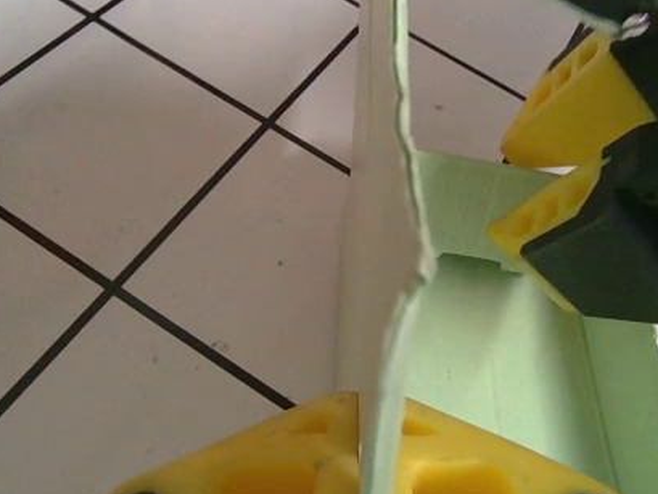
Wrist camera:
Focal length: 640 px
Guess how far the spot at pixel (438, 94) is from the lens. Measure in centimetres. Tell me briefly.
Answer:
In camera coordinates, the spot at pixel (438, 94) has a depth of 31.2 cm.
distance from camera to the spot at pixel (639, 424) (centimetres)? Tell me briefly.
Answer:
The distance from the camera to the spot at pixel (639, 424) is 22.0 cm.
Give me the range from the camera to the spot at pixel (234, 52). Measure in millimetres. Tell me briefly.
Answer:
Seen from the camera, the spot at pixel (234, 52) lies at a depth of 301 mm.
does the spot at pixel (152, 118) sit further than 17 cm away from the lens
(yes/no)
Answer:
Yes.
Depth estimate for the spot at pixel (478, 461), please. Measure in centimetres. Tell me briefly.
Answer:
Relative to the camera, the spot at pixel (478, 461) sits at a depth of 7.3 cm.
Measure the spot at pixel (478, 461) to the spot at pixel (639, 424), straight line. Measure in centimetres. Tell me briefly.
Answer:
Straight-line distance, the spot at pixel (478, 461) to the spot at pixel (639, 424): 17.6 cm.
